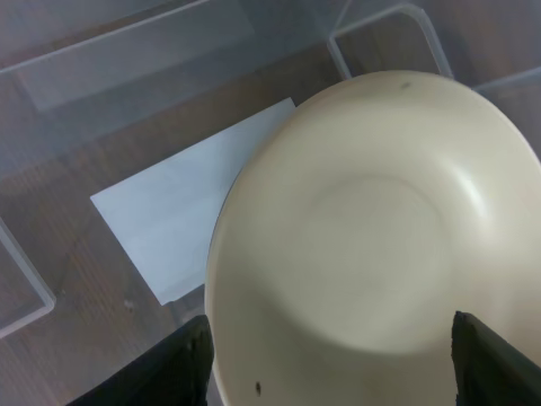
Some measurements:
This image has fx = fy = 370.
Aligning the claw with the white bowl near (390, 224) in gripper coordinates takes 1.5 inches right and 1.3 inches down.
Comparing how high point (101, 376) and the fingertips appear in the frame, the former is lower.
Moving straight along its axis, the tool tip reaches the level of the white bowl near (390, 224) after 4.8 inches.
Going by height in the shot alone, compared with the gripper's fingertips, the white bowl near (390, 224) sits higher.
